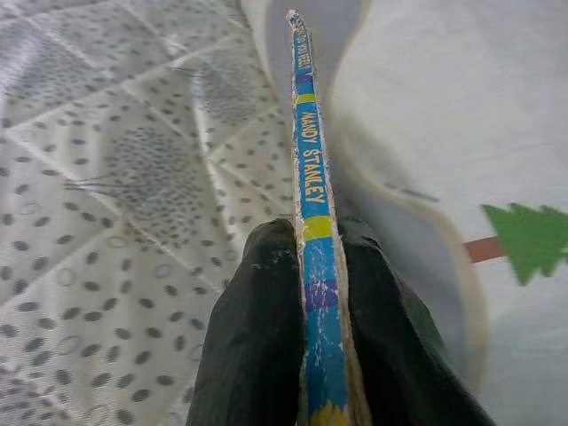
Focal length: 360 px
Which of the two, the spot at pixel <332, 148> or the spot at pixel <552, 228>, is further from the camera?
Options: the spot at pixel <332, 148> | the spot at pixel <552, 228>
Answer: the spot at pixel <332, 148>
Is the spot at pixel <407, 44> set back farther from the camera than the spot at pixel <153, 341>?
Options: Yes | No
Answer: Yes
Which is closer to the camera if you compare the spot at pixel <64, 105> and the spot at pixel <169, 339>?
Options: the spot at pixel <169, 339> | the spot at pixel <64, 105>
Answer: the spot at pixel <169, 339>
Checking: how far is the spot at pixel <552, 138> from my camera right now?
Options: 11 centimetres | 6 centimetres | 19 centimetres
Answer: 19 centimetres
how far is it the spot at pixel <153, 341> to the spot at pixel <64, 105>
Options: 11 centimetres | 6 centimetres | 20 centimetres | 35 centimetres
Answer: 20 centimetres
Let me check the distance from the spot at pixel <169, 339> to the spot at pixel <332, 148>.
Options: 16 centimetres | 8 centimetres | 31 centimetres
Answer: 16 centimetres
